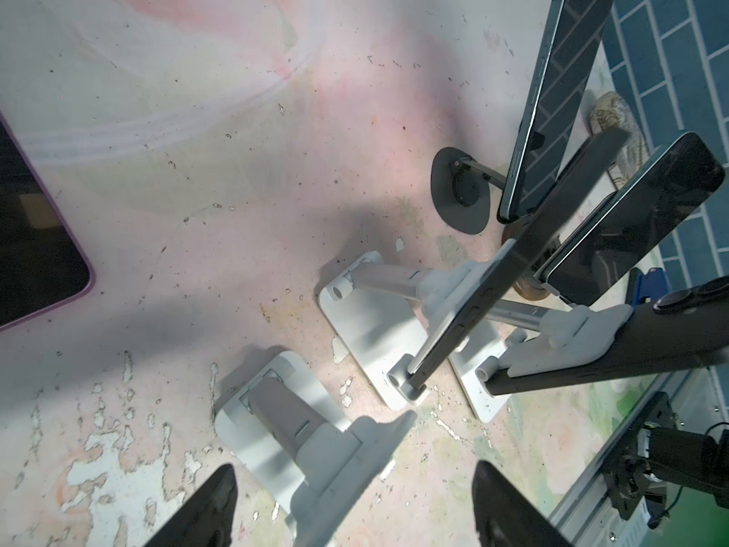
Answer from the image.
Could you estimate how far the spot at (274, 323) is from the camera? Roughly 21.1 cm.
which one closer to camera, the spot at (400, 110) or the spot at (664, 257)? The spot at (400, 110), I think.
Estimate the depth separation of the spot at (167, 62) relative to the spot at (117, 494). Roughly 5.3 cm.
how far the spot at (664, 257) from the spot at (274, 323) 74.0 cm or so.
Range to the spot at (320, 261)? Maybe 23.7 cm.
